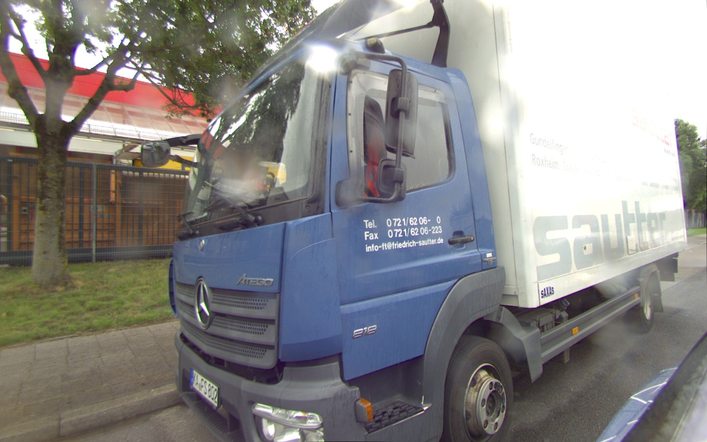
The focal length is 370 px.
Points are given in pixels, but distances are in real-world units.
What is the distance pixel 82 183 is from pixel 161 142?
28.5 feet

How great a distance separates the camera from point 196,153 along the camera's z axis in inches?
123

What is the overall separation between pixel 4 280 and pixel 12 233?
1.99 meters

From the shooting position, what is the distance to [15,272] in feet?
25.3

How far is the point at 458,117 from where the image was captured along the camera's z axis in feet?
8.00

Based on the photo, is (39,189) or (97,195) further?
(97,195)

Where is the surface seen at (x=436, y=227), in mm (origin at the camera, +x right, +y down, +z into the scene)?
(547, 61, 2289)

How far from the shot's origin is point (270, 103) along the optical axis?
2.14 metres

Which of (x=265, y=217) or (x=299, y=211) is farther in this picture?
(x=265, y=217)

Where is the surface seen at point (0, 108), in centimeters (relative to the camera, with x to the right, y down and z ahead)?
(-1494, -449, 1569)

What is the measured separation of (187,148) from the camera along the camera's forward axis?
318cm

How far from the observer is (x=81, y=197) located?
9.03 metres

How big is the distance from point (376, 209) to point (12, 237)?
1094 cm

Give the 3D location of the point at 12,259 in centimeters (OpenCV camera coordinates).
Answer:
(-759, 92, 824)

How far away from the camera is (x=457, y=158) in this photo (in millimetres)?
2390

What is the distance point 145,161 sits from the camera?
298 centimetres

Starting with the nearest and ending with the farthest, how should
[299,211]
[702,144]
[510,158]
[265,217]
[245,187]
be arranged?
[299,211] < [265,217] < [245,187] < [510,158] < [702,144]

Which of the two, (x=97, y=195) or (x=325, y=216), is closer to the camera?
(x=325, y=216)

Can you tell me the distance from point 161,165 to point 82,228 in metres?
8.48

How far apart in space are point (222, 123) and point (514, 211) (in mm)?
2236

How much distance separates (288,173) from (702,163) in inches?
1687

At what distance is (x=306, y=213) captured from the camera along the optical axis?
5.50 ft

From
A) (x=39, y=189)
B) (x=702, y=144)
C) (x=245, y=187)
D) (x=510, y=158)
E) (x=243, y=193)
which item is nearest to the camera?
(x=245, y=187)
